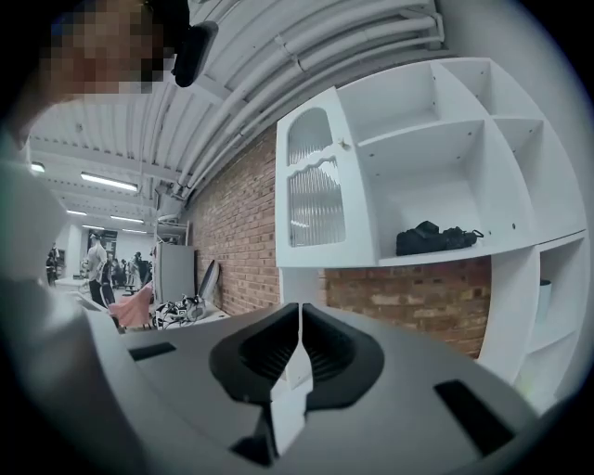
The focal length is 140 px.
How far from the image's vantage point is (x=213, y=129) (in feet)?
3.496

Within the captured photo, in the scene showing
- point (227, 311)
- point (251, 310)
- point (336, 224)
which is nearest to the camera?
point (336, 224)

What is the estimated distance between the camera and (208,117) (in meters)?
1.230

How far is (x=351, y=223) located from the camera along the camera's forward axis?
0.317 metres

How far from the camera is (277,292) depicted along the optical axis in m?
0.868

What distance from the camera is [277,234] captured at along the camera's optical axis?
46.1cm

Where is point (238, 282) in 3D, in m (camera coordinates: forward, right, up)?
(1.146, -0.528, -0.426)

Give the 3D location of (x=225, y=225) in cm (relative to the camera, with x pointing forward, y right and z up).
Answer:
(141.0, -79.6, 9.0)

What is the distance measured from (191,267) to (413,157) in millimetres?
2614

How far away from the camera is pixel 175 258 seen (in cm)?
164.5

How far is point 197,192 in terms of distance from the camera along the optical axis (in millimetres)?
2404

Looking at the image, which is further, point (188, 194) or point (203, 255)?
point (188, 194)

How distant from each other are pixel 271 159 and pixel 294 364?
51.88 inches

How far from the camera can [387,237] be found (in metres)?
0.476

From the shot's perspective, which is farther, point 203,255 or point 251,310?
point 203,255

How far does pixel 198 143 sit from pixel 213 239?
114.4cm

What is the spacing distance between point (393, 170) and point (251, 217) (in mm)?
1023
